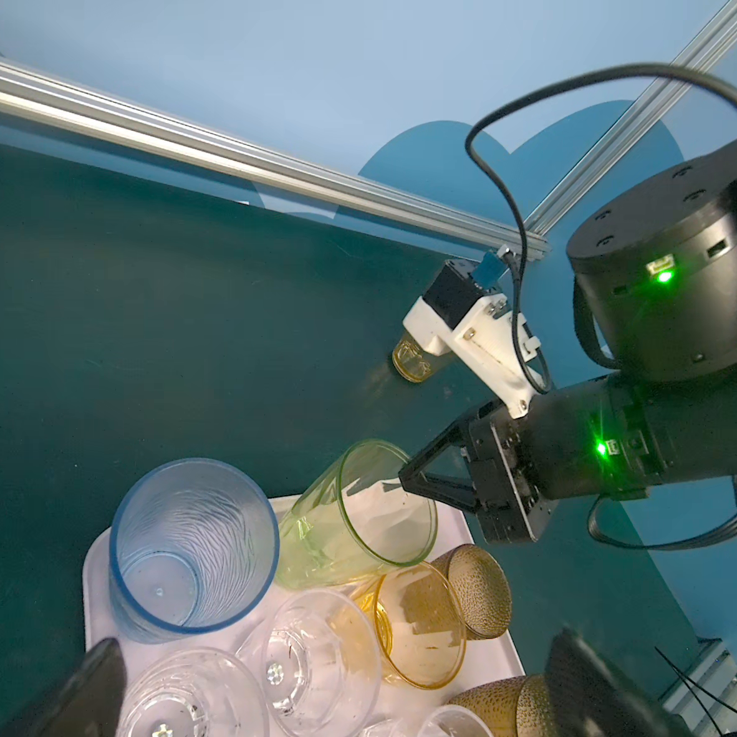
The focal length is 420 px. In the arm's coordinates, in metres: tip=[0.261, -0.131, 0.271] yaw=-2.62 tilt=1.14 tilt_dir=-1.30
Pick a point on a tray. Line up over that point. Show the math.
Tray: at (491, 661)
Going straight down, the gripper lands at: (152, 705)
Offset right in the image ≈ 0.321 m
Offset up in the image ≈ 0.037 m
Image right, in the arm's axes = (cos(yaw), sin(yaw)) = (cos(-2.62), sin(-2.62)) = (-0.867, -0.498)
Image up, in the arm's axes = (-sin(yaw), cos(yaw)) = (0.498, -0.867)
Move = offset right * image right + offset up * image up = 0.321 * (-0.867, -0.498) + 0.037 * (0.498, -0.867) = (-0.260, -0.192) m
Goal = tip + move = (0.261, -0.131) + (-0.260, -0.192) = (0.001, -0.323) m
Length of the move = sqrt((-0.260)^2 + (-0.192)^2) = 0.323 m
Already lined up (within 0.02 m)? 0.323 >= 0.02, so no
